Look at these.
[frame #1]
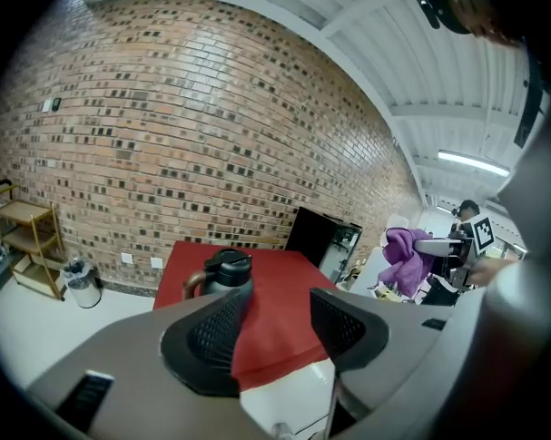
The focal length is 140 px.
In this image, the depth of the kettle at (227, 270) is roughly 27 centimetres.
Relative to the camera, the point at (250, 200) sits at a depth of 95 centimetres.
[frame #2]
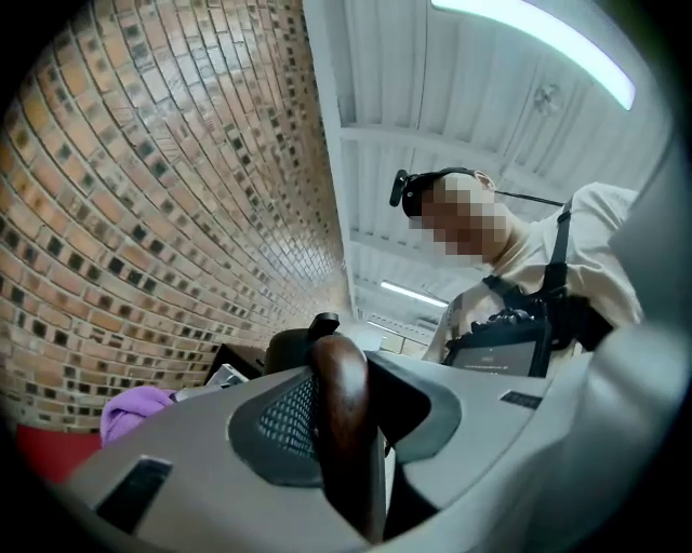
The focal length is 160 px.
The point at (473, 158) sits 85 centimetres from the camera.
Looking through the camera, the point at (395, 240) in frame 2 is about 233 centimetres away.
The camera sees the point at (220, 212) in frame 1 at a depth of 89 centimetres.
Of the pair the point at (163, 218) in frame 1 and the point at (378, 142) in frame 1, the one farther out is the point at (378, 142) in frame 1.
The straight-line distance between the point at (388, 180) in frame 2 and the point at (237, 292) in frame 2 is 172 centimetres.
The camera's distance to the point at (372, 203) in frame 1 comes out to 171 centimetres.
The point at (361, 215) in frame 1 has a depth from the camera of 168 centimetres.
